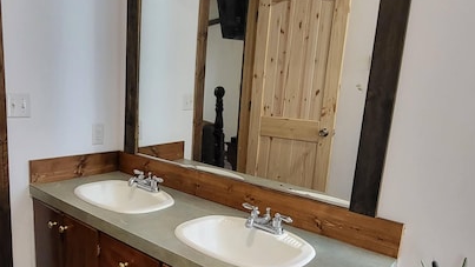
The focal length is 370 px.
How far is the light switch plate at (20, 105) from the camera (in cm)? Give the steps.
Edge pixels: (19, 93), (19, 118)
Actual span ~ 12.4 cm
Apparent span = 118 - 93 = 25 px
Distance from the camera = focal length * actual span / apparent span = 370 * 12.4 / 25 = 183.5 cm
